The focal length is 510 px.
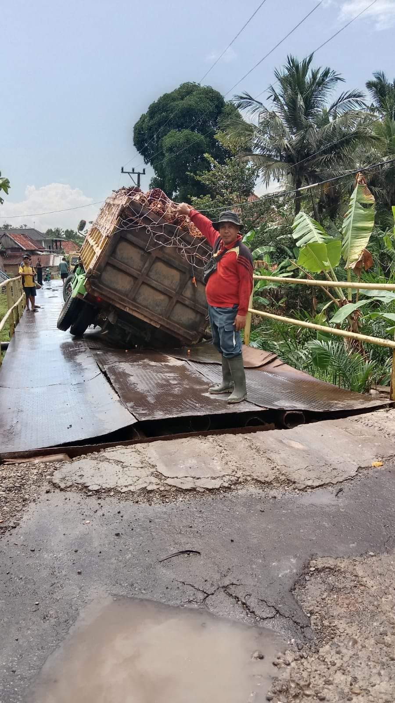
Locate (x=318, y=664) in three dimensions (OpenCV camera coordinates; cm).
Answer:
(43, 111, 179)

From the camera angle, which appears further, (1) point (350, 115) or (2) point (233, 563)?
(1) point (350, 115)

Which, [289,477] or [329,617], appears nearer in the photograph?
[329,617]

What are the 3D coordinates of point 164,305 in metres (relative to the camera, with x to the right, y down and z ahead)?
(-0.48, -0.68, 7.45)

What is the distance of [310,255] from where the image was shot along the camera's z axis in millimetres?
6816

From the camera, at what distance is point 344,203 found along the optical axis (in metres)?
22.0

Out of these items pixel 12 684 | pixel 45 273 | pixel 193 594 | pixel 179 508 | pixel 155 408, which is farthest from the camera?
pixel 45 273

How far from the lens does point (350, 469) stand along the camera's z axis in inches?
130

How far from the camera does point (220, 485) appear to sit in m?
3.09

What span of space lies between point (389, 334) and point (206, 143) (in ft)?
92.7

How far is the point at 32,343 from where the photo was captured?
339 inches

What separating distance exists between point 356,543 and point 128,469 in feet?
4.73

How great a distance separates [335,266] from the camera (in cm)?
694

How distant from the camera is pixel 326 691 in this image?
168 cm

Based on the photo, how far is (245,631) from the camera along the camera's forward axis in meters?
1.95

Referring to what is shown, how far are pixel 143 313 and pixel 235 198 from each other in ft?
44.9

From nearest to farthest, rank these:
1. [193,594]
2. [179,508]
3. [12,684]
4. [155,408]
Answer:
[12,684] → [193,594] → [179,508] → [155,408]

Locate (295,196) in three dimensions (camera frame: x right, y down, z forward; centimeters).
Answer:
(402, -637, 2078)

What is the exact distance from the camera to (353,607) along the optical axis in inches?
81.4

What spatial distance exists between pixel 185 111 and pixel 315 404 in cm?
3329

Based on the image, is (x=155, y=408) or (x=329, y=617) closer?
(x=329, y=617)

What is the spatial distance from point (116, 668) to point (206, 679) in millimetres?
321

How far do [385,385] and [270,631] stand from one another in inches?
175
